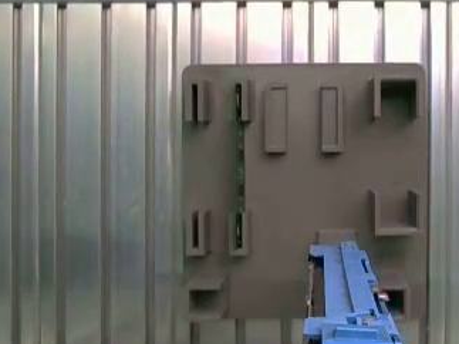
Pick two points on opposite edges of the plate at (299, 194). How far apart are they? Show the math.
True span ≈ 21.6 cm
Opposite edges: (300, 317), (303, 64)
Span in pixels = √((303 - 300)² + (317 - 64)²) = 253 px
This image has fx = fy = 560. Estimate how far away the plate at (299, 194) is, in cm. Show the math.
Depth = focal length · true span / span in pixels = 560 · 21.6 / 253 = 47.8 cm
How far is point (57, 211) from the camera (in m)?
0.492
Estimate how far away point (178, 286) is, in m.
0.491
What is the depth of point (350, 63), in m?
0.479
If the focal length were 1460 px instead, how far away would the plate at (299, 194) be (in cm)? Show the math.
Depth = focal length · true span / span in pixels = 1460 · 21.6 / 253 = 124.6 cm
